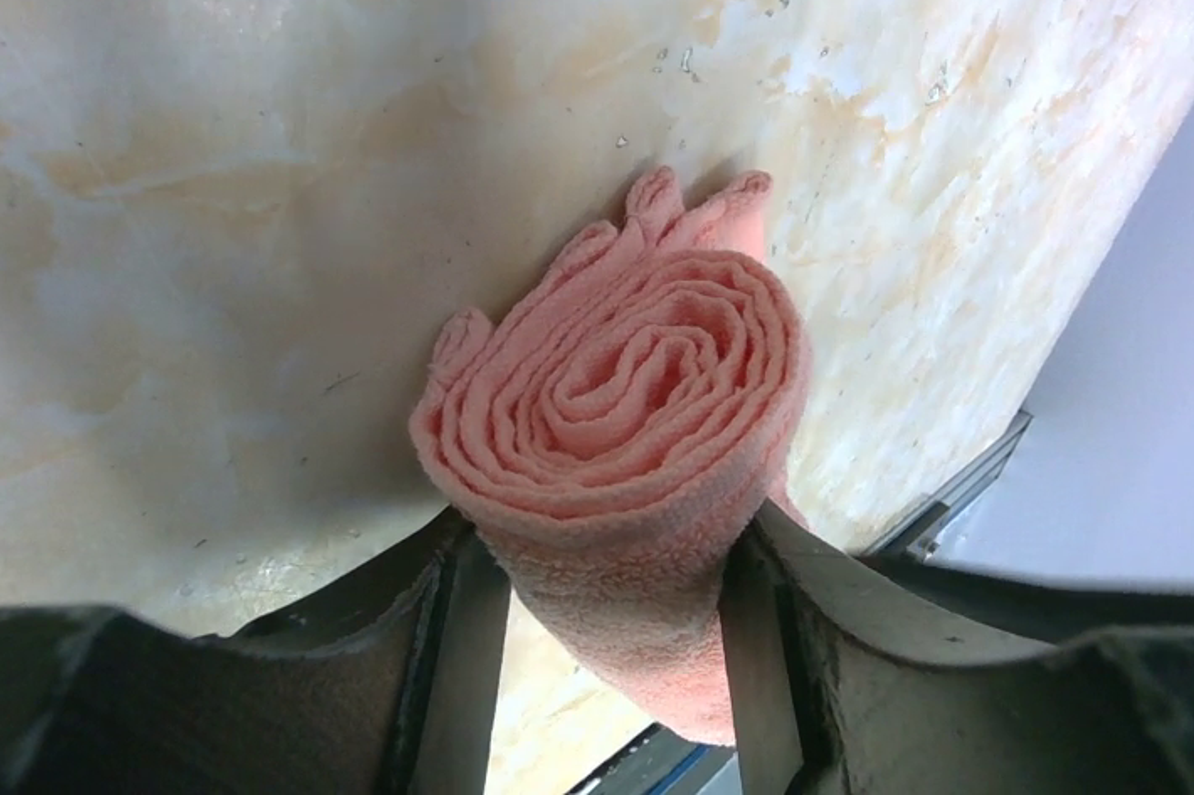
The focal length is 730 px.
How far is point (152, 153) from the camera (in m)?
0.078
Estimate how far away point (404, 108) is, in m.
0.096
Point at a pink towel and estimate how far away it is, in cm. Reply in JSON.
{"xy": [606, 417], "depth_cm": 11.3}
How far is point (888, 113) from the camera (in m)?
0.192
